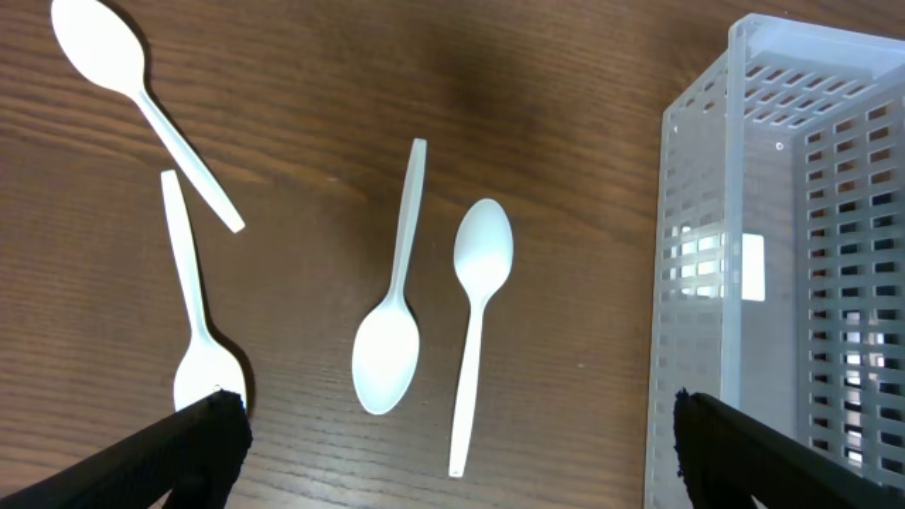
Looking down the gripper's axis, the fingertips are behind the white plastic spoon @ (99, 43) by 23.2 cm.
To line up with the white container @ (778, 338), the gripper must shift right.
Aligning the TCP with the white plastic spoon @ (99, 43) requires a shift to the left.
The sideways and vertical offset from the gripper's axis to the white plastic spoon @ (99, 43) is 21.5 cm left and 6.7 cm up.
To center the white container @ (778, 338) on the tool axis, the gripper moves 21.8 cm right and 11.4 cm down.
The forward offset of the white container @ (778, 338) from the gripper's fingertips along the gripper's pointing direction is 18.2 cm.
